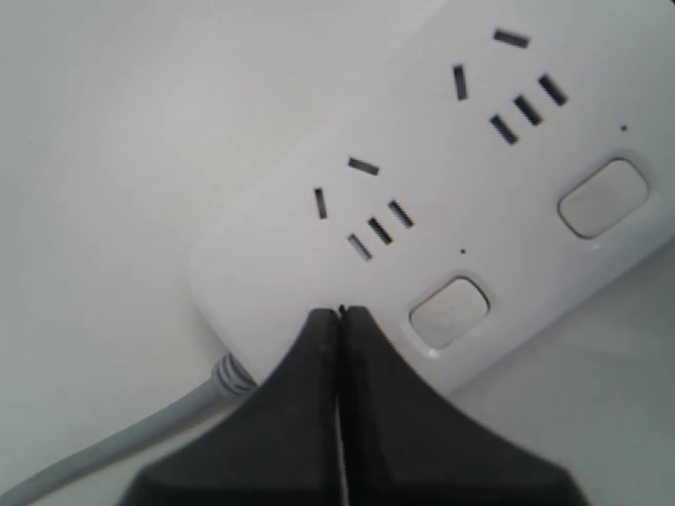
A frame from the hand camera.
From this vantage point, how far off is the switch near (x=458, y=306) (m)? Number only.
0.116
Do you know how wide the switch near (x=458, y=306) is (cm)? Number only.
1.1
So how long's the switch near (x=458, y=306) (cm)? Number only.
1.7
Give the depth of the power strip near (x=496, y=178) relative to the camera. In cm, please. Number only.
11.1
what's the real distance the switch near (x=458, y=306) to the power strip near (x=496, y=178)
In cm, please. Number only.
2.9
